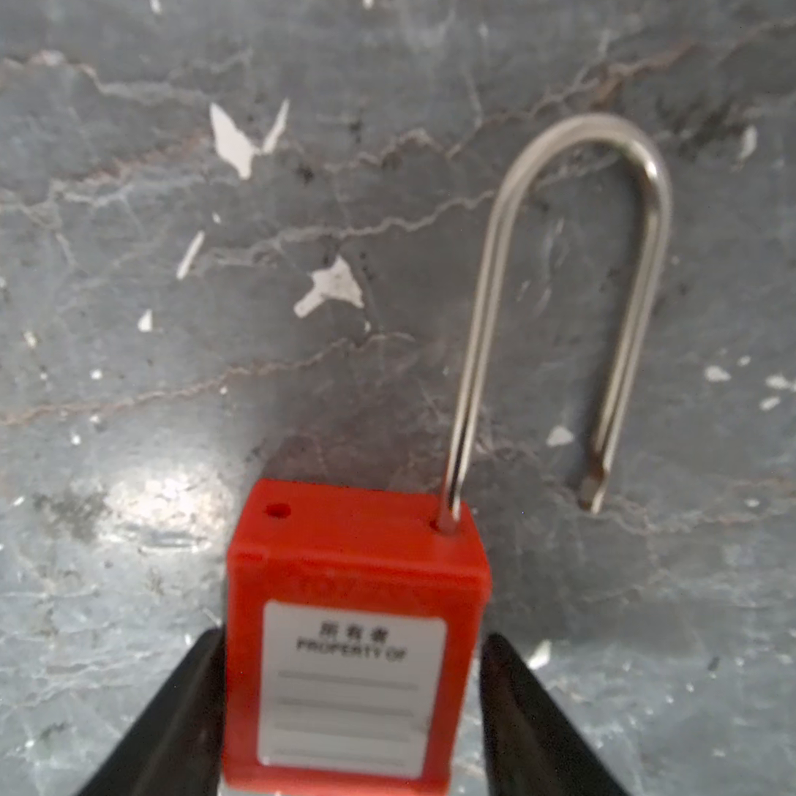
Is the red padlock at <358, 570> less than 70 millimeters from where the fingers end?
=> Yep.
